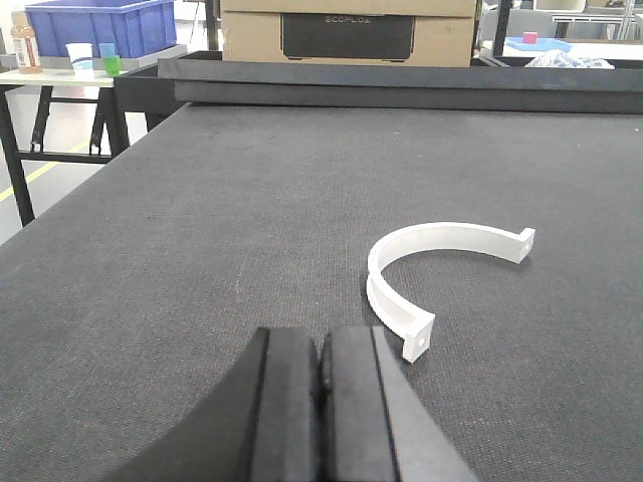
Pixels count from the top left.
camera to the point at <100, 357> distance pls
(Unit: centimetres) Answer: 32 centimetres
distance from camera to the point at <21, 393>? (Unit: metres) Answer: 0.29 metres
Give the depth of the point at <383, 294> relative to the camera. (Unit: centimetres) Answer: 34 centimetres
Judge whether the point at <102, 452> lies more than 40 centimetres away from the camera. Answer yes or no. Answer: no
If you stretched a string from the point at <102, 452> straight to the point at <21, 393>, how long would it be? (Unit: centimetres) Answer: 7 centimetres
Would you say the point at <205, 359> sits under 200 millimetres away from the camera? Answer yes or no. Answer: no
